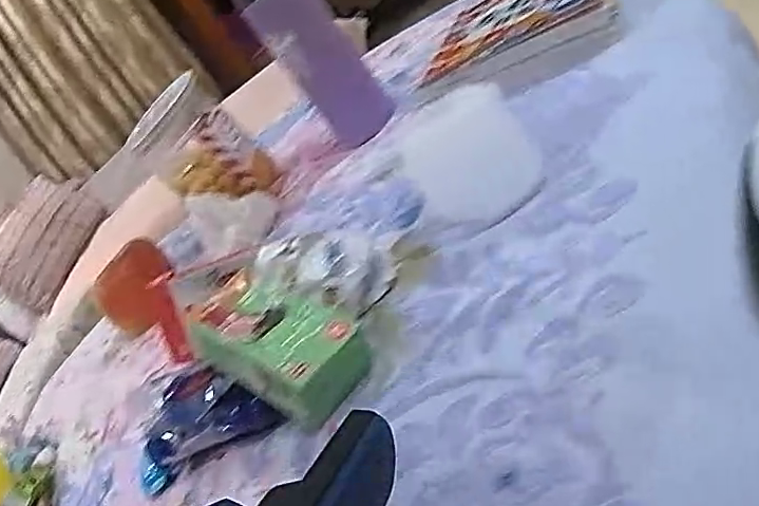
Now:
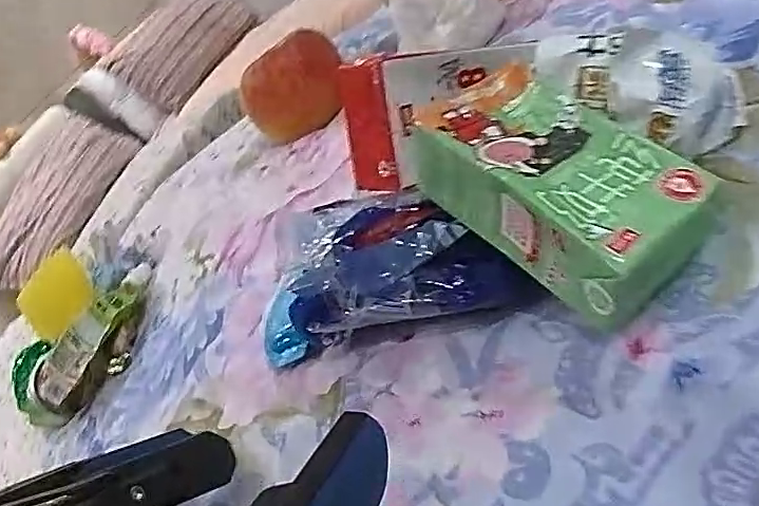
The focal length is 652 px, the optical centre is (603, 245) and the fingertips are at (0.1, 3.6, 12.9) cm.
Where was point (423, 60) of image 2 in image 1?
[197, 272]
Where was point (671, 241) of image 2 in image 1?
[332, 366]
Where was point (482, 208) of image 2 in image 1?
[234, 366]
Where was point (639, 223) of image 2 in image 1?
[310, 359]
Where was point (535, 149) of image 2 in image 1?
[256, 324]
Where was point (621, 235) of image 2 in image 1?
[297, 368]
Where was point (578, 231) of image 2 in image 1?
[275, 370]
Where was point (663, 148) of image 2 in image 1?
[332, 309]
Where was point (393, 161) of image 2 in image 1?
[187, 343]
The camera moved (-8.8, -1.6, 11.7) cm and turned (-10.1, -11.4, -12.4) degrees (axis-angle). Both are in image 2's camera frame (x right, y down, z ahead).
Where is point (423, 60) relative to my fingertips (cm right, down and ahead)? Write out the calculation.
Same point in image 1: (197, 272)
Lens distortion: too large to triangulate
Depth ≈ 22.4 cm
Right of the camera ≈ -6.5 cm
Down from the camera ≈ -6.7 cm
Offset = (right, down, depth) - fingertips = (-6.5, -6.7, 22.4) - (0.1, 3.6, 12.9) = (-6.6, -10.3, 9.5) cm
Between the fingers? no
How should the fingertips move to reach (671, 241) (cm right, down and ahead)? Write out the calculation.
Same point in image 1: (332, 366)
Lens distortion: too large to triangulate
Depth ≈ 17.6 cm
Right of the camera = (x - centre x) · depth / focal length = (671 - 603) · 17.6 / 652 = 1.8 cm
Down from the camera = (y - centre y) · depth / focal length = (241 - 245) · 17.6 / 652 = -0.1 cm
Offset = (right, down, depth) - fingertips = (1.8, -0.1, 17.6) - (0.1, 3.6, 12.9) = (1.7, -3.7, 4.7) cm
Between the fingers? no
